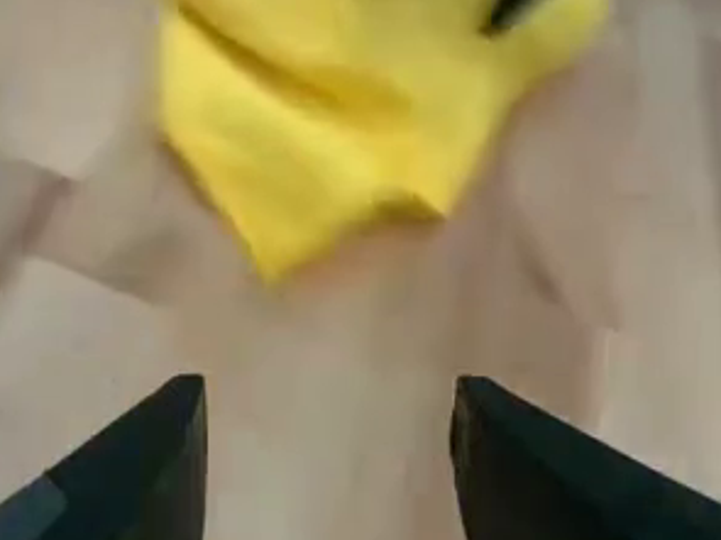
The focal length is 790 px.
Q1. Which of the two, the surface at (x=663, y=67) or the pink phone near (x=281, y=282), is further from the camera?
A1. Not in frame.

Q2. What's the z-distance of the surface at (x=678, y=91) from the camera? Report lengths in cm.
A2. 37.5

